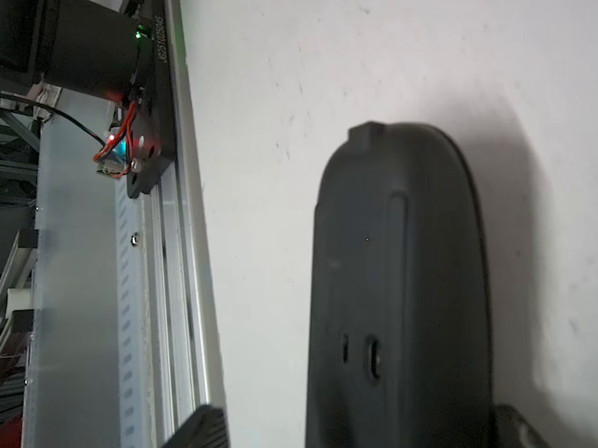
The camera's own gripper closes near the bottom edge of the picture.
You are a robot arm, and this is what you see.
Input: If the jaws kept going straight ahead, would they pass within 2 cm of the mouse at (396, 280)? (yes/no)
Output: No
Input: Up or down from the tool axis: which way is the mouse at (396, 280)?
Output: Up
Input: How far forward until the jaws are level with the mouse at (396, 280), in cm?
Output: Around 0.7 cm
